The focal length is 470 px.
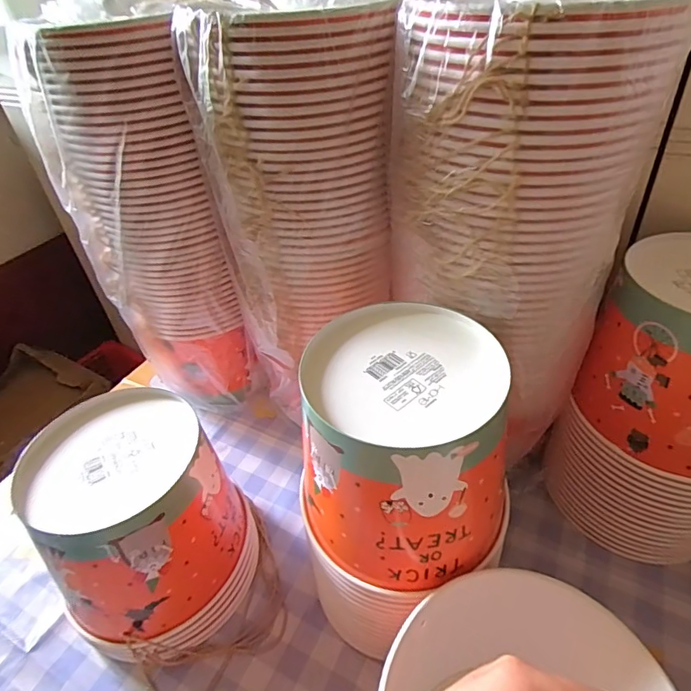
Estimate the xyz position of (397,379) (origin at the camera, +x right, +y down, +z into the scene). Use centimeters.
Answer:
(3.4, 2.1, 30.5)

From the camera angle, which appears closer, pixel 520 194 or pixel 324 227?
pixel 520 194

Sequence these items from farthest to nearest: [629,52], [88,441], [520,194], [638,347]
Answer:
1. [88,441]
2. [638,347]
3. [520,194]
4. [629,52]

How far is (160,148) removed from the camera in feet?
1.30

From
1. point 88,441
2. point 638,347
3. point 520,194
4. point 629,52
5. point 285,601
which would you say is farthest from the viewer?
point 285,601

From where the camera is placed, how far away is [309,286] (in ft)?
1.34

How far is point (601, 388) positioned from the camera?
391 mm

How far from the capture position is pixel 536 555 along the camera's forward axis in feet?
1.50

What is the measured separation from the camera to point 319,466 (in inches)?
11.74

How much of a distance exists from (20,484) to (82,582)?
8.6 centimetres

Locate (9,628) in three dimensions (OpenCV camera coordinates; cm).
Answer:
(-29.6, 24.7, 43.8)

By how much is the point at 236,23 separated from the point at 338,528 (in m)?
0.33

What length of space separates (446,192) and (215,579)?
0.35 m

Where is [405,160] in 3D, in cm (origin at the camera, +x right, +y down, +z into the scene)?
(4.0, -12.5, 30.9)

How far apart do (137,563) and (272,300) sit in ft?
0.73

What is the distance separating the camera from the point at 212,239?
1.515 feet

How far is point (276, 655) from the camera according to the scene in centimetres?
41.2

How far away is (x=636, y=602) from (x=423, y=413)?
0.31 m

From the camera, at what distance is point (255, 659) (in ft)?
1.35

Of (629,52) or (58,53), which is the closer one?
(629,52)

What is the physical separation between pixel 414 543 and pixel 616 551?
0.27 meters

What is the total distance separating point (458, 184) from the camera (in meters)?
0.29
